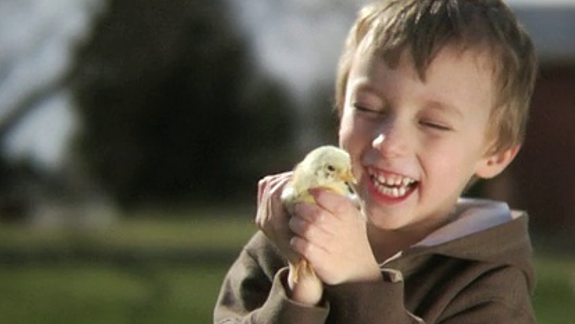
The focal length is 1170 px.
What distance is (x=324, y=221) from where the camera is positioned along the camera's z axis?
1.37 metres

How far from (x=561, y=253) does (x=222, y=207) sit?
12.2ft

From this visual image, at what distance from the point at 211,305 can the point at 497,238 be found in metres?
6.80

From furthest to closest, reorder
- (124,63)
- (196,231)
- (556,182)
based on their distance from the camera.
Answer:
1. (556,182)
2. (196,231)
3. (124,63)

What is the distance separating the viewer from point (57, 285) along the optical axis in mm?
9101

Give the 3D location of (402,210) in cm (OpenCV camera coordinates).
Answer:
(15, 7, 157)

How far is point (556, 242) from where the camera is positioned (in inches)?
548

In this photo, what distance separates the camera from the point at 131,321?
7.77 metres

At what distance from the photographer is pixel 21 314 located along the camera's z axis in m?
7.98

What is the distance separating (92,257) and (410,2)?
889 centimetres

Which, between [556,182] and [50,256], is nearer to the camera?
[50,256]

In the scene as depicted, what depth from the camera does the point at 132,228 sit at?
37.6 feet

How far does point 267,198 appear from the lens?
1.45m

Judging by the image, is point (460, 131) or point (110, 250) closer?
point (460, 131)

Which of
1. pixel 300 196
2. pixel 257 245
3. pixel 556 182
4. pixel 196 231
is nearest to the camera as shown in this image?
pixel 300 196

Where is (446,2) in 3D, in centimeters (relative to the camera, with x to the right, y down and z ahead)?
(22, -22, 160)

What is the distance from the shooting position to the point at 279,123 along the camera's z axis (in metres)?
10.7

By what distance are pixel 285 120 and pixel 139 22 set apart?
1574mm

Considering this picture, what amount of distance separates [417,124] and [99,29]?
27.0 feet

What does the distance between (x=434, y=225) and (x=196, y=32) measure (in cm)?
881

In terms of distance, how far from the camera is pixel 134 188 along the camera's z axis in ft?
35.3

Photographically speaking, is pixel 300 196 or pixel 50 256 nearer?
pixel 300 196

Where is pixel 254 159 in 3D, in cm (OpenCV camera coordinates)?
(-33, -3, 1190)
